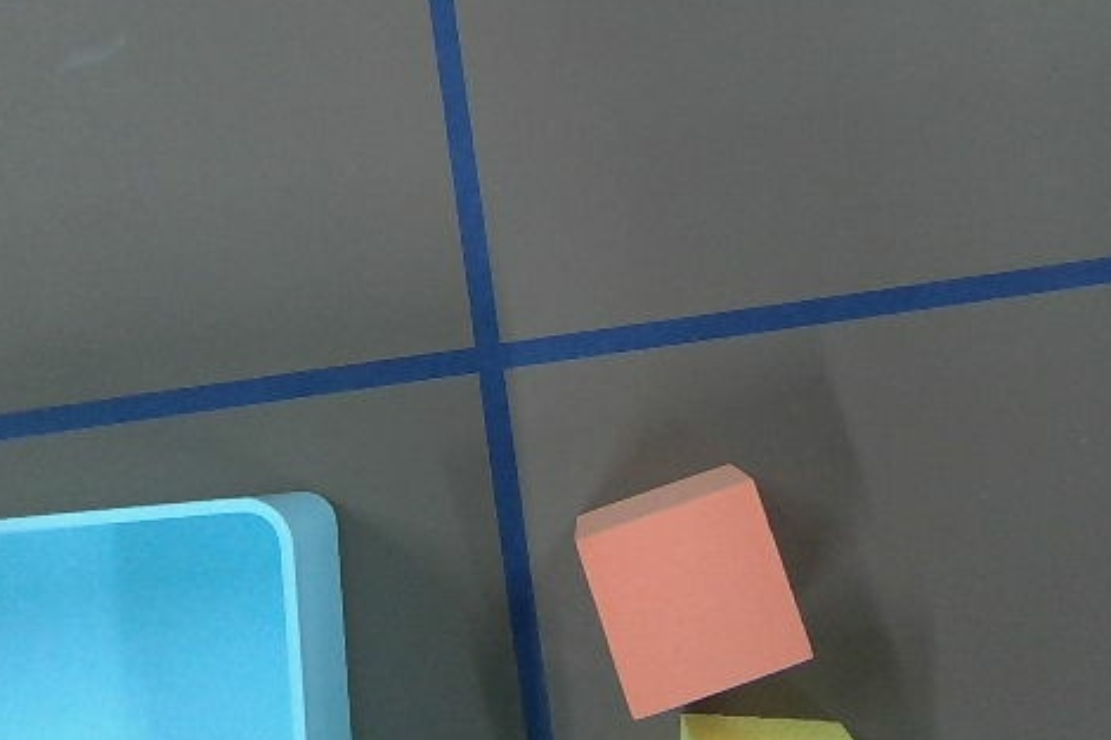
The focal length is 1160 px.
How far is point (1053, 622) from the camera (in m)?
0.428
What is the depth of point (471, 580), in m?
0.431
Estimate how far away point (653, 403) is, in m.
0.439
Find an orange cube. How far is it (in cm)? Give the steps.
Location: (700, 618)
Edges: (602, 619), (779, 560)
Size in pixels = sqrt((779 - 602)**2 + (619 - 560)**2) = 187 px
Actual size ~ 6.0 cm
Depth = focal length * actual size / size in pixels = 1160 * 6.0 / 187 = 37.2 cm
